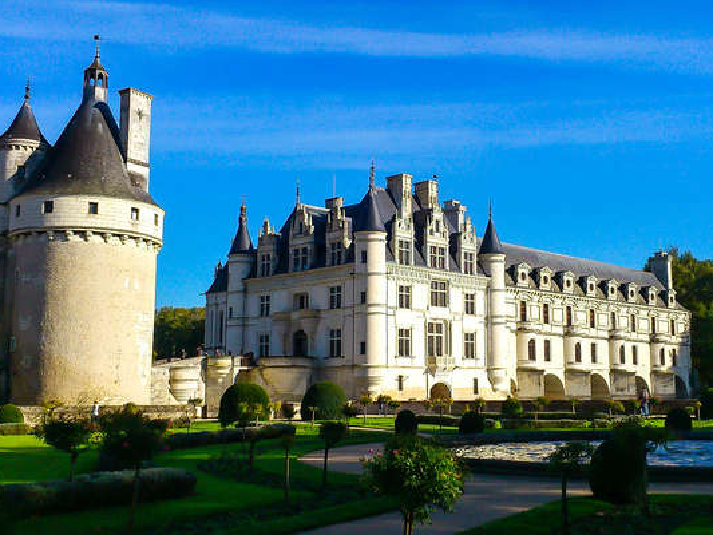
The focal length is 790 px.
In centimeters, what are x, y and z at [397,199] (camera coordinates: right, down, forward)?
(268, -436, 5114)

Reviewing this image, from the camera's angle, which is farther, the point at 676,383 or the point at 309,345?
the point at 676,383

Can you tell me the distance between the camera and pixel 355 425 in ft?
114

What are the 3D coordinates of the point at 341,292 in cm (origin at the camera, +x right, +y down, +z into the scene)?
(-88, 150, 4794)

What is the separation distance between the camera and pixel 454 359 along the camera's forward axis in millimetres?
49881

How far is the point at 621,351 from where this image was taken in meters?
65.2

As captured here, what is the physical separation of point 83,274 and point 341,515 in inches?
1105

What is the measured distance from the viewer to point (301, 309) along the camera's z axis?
49.4 metres

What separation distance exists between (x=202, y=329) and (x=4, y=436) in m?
47.6

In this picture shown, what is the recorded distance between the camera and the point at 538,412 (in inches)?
1454

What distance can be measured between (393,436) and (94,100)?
36.1 m

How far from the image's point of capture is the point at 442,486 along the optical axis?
10174 millimetres

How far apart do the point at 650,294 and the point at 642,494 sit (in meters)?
60.6

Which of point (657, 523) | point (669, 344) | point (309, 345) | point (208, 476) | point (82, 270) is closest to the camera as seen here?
point (657, 523)

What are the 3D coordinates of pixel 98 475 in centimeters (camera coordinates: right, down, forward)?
(-467, 377, 1446)

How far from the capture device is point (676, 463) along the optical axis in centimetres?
1931

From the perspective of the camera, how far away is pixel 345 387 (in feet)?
153

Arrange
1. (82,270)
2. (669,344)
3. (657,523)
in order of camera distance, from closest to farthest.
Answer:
1. (657,523)
2. (82,270)
3. (669,344)

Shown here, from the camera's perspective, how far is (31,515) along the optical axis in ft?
41.4

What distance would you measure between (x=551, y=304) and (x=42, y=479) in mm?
48367

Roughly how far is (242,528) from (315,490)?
4449 millimetres

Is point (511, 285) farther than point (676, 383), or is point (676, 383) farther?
point (676, 383)

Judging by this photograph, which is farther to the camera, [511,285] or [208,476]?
[511,285]
